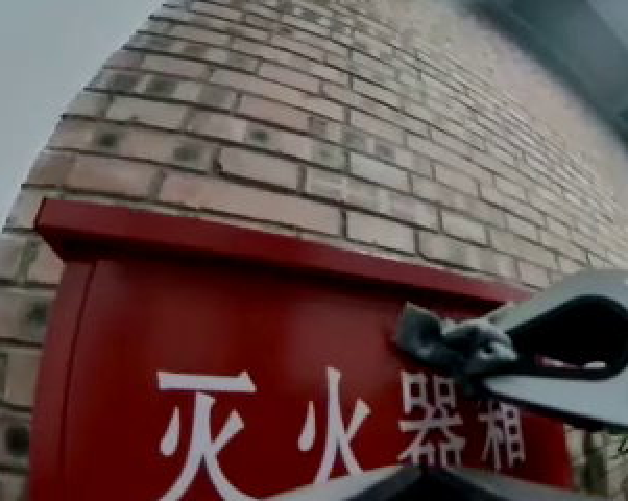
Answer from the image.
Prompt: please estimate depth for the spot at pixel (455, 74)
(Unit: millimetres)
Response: Roughly 861 millimeters.

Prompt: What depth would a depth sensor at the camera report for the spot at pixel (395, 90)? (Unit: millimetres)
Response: Roughly 679 millimeters.

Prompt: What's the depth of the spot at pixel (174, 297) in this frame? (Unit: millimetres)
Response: Roughly 148 millimeters.

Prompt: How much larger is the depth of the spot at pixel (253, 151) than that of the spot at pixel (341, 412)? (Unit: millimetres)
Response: Roughly 328 millimeters.

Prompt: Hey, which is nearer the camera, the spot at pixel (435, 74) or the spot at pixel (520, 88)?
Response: The spot at pixel (435, 74).

